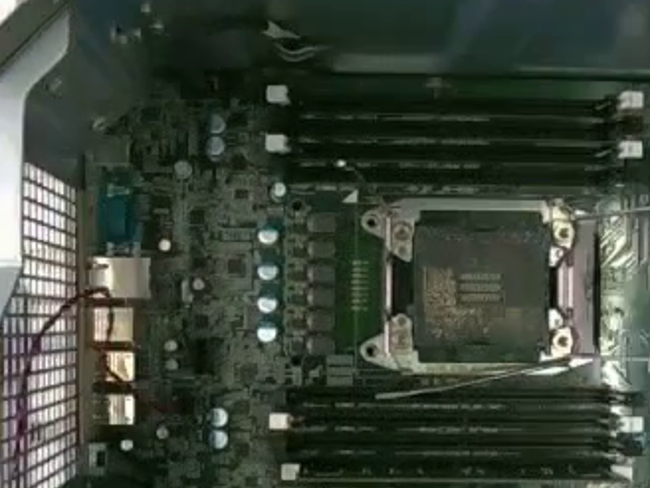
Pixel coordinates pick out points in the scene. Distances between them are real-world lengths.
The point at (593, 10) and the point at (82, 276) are 21cm apart.
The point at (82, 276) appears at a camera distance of 31cm.
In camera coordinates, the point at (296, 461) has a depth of 33cm.
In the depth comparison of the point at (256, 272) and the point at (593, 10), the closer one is the point at (593, 10).
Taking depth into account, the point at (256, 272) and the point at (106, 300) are 7cm apart.
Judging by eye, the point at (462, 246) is 34cm from the camera.
